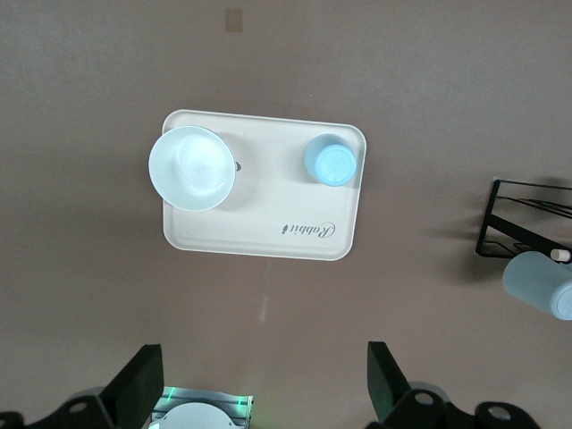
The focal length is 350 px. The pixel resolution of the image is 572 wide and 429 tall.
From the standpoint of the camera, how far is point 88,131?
51.5cm

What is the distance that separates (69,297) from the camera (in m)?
0.591

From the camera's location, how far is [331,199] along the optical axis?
0.554m

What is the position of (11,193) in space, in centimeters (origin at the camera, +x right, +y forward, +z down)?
(-43.5, 53.8, -3.9)

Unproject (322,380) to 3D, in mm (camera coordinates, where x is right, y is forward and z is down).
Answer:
(63, 653, 307)

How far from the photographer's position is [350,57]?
19.58 inches

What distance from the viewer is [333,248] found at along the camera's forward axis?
0.578 m

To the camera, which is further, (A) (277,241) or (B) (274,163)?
(A) (277,241)

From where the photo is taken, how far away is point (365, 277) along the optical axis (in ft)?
1.957

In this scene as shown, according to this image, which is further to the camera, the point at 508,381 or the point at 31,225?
the point at 508,381

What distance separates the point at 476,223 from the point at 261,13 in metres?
0.469

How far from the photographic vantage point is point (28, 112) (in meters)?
0.505

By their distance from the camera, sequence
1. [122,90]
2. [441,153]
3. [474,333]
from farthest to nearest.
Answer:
[474,333]
[441,153]
[122,90]

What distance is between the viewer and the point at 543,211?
56.9 cm

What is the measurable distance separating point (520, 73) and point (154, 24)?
1.757 ft

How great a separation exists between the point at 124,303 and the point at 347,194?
1.388 ft

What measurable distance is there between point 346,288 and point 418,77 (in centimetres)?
35.4

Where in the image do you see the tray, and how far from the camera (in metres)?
[268, 197], 0.551 metres
